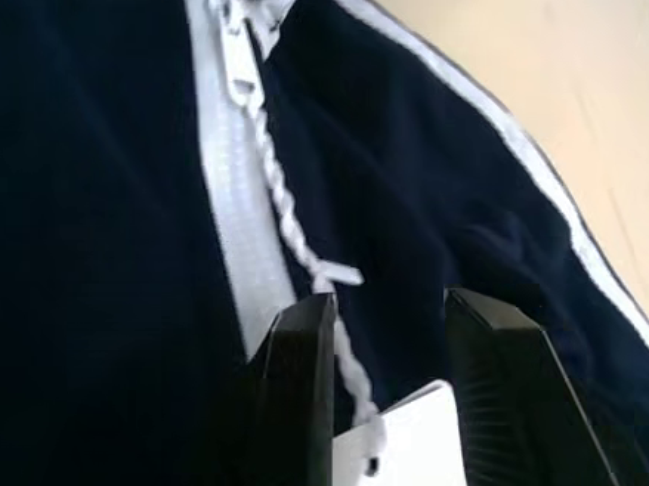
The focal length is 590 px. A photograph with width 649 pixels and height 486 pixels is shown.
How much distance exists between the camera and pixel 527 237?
0.255 meters

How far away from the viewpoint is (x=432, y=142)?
24.7cm

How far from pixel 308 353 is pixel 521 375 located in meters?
0.025

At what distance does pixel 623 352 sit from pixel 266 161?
0.628 feet

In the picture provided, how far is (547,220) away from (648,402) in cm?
9.1

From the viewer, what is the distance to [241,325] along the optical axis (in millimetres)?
148

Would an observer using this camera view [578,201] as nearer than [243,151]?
No

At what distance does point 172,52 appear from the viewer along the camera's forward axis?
0.175m

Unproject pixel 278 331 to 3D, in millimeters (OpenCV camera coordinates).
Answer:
(-6, 12, 77)

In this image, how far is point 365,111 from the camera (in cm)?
22.8

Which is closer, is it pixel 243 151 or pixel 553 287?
pixel 243 151

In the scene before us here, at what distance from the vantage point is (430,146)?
0.246 m

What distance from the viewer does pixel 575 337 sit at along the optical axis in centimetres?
20.8

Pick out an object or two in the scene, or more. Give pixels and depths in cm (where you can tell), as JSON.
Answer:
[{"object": "zipper slider", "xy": [232, 39], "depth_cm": 17.9}, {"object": "twisted white pull cord", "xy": [297, 238]}]

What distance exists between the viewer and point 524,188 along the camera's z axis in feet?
0.874

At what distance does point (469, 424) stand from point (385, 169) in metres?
0.143

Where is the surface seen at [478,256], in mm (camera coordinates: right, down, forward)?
(53, 5, 199)

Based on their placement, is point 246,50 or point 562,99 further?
point 562,99
